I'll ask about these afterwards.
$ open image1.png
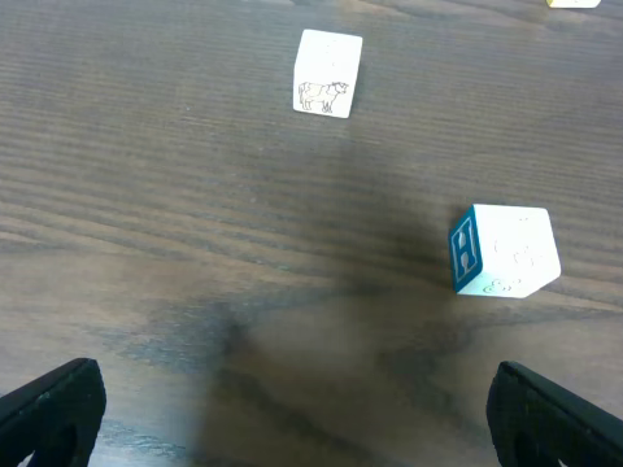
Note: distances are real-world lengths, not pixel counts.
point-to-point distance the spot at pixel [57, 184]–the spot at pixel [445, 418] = 20.7 cm
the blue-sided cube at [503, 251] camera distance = 16.7 cm
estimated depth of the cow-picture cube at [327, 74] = 20.4 cm
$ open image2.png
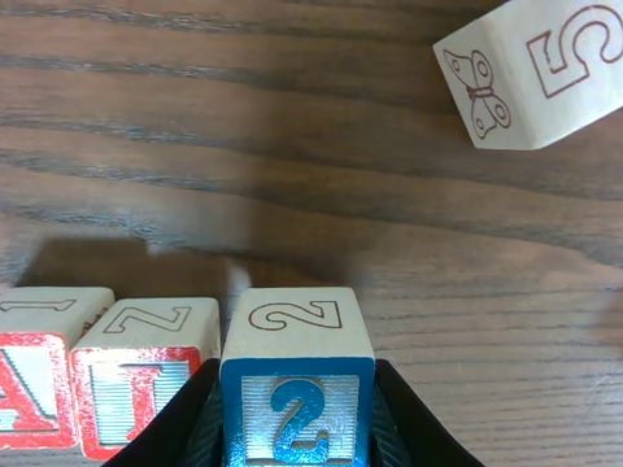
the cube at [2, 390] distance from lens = 9.3 cm
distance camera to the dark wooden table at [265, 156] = 11.6 cm
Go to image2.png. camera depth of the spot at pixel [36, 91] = 10.6 cm
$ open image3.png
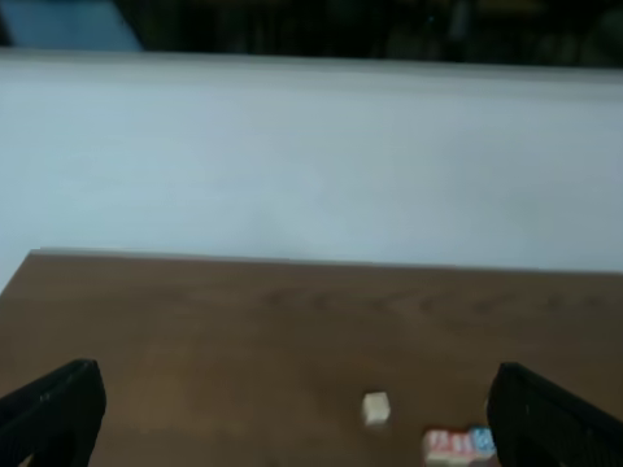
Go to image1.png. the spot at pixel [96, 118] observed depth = 21.9 cm
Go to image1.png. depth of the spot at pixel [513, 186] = 21.9 cm
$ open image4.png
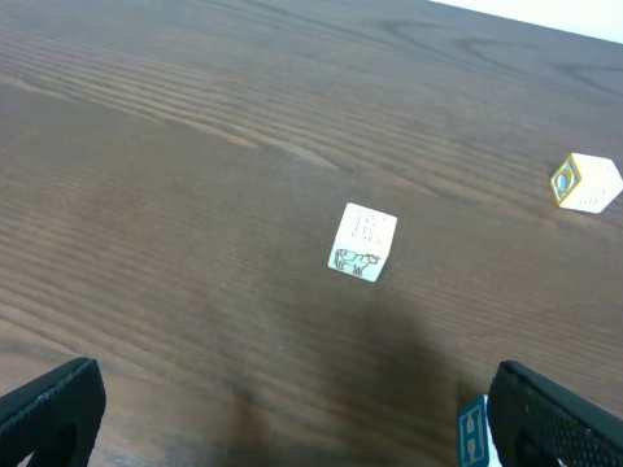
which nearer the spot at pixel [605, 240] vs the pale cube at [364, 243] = The pale cube at [364, 243]
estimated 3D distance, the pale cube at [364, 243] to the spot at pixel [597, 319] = 15.3 cm
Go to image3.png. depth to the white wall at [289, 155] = 74.0 cm
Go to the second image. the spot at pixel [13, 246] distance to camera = 11.4 cm
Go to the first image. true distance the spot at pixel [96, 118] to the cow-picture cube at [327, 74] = 12.4 cm
